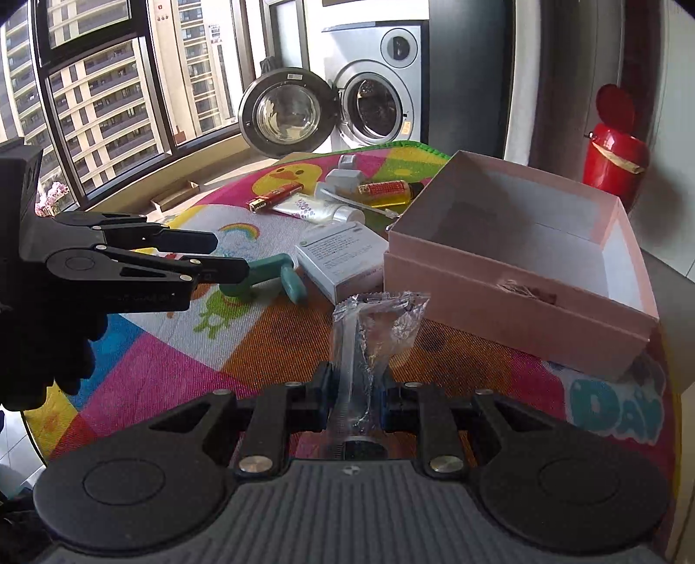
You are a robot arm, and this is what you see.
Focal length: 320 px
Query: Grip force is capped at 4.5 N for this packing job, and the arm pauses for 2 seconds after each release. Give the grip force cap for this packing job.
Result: 4.5 N
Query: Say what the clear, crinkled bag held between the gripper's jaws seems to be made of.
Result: Clear plastic
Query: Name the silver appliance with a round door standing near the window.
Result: A washing machine
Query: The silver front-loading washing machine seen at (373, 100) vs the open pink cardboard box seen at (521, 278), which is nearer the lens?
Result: the open pink cardboard box
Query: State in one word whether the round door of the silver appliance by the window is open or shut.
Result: Open
